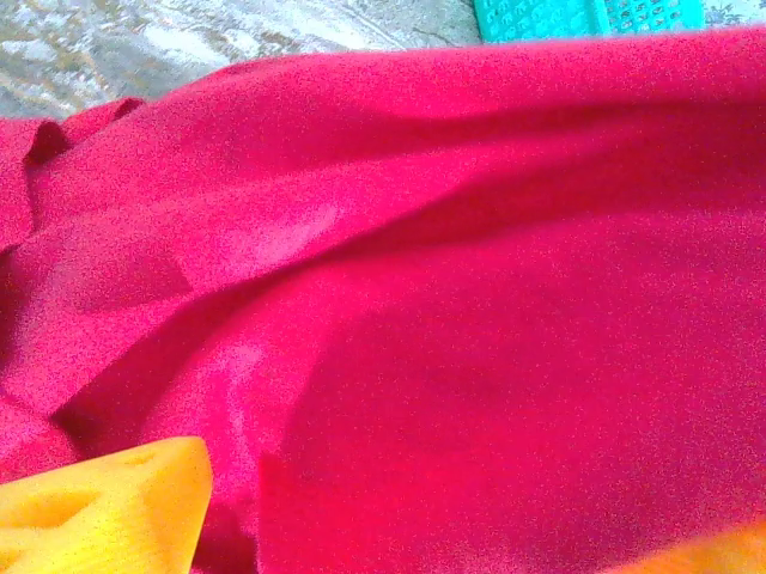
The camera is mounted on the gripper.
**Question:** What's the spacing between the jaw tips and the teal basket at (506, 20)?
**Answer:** Estimated at 361 mm.

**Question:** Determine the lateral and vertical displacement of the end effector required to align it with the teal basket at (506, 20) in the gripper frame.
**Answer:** You'd move 84 mm to the right and 102 mm up.

